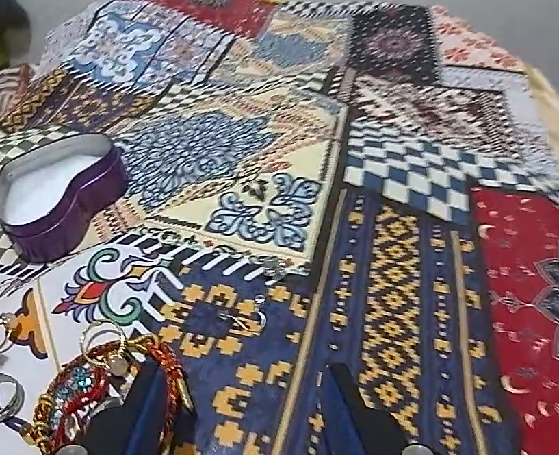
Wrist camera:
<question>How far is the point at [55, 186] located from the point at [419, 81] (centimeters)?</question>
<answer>Roughly 48 cm.</answer>
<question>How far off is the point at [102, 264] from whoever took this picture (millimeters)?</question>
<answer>About 189 mm.</answer>
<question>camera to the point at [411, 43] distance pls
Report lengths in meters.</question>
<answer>Around 0.60 m.</answer>
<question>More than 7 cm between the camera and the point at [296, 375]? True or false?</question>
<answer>True</answer>
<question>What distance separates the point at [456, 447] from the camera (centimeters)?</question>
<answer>Close to 12 cm.</answer>
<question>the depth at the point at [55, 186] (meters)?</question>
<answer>The camera is 0.27 m from the point at [55, 186].</answer>
